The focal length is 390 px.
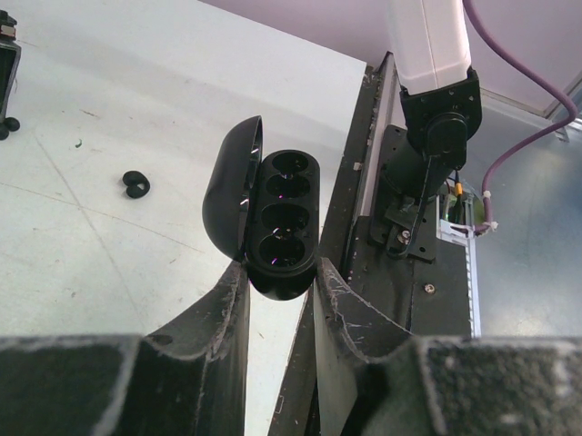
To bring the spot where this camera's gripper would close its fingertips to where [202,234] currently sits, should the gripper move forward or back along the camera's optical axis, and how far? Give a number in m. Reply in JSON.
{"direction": "forward", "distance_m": 0.198}

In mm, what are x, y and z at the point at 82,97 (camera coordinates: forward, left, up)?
(418, 224, 130)

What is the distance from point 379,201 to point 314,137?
119 millimetres

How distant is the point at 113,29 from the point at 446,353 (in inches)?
23.39

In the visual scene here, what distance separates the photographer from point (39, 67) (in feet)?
1.413

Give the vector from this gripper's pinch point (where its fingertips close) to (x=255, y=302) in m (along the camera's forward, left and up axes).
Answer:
(0.170, 0.028, -0.051)

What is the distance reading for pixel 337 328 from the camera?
0.272ft

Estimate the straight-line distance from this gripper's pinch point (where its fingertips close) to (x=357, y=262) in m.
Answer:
0.228

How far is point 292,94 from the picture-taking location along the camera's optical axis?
514 millimetres

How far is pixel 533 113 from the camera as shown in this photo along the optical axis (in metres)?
0.641

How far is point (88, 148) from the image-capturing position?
377 millimetres

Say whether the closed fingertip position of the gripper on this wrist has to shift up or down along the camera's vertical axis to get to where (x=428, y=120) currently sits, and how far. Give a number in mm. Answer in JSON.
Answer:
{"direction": "up", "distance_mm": 101}

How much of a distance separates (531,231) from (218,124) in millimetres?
385

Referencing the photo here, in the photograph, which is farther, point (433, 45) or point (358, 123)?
point (358, 123)

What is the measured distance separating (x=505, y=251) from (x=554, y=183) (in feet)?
0.604

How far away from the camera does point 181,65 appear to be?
1.628 ft

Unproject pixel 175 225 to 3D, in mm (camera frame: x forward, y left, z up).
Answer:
(347, 103, -7)

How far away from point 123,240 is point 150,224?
2.6 centimetres

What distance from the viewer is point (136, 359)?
40 mm

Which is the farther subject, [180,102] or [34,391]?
[180,102]

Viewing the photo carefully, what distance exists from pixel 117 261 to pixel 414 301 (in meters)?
0.256

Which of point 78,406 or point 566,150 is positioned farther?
point 566,150

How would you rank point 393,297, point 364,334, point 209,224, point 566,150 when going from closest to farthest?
point 364,334
point 209,224
point 393,297
point 566,150

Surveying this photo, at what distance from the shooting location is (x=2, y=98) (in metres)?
0.343

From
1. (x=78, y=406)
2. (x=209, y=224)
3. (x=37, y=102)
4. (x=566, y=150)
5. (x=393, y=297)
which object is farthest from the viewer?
(x=566, y=150)

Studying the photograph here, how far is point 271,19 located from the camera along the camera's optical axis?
2.144 feet

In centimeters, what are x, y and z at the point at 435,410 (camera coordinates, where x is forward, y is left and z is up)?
(3.4, -1.3, -1.7)
